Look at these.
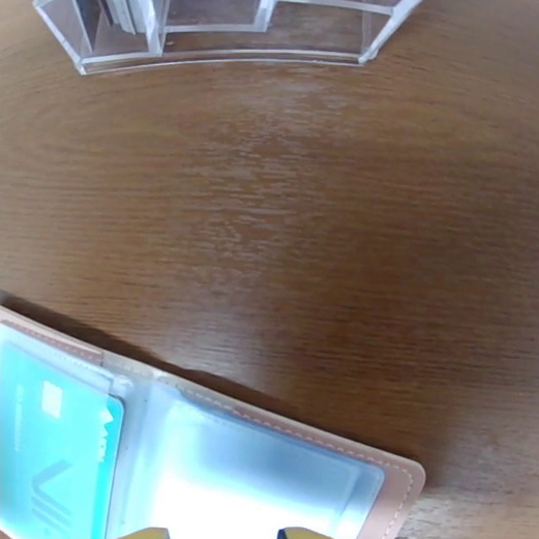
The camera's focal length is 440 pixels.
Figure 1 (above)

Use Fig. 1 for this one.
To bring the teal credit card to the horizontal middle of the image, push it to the right.
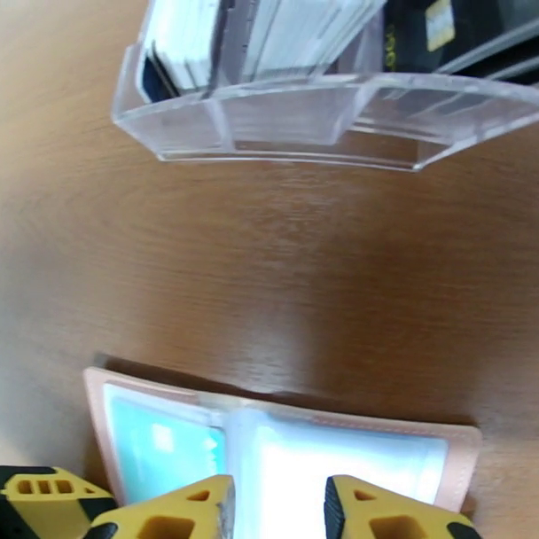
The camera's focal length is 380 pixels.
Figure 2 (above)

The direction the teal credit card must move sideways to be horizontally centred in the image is right.
